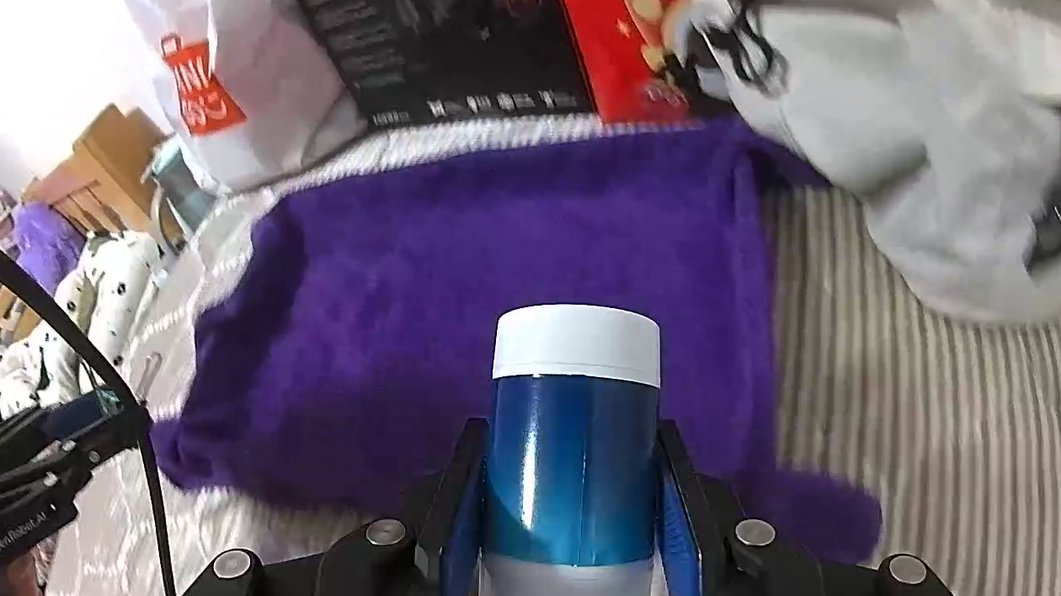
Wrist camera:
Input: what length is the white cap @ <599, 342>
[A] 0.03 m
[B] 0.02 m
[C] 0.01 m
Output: A
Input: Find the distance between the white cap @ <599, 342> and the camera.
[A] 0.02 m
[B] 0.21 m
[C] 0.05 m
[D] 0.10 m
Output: D
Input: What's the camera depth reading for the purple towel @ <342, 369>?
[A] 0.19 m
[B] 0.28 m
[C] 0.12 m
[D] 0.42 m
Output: B
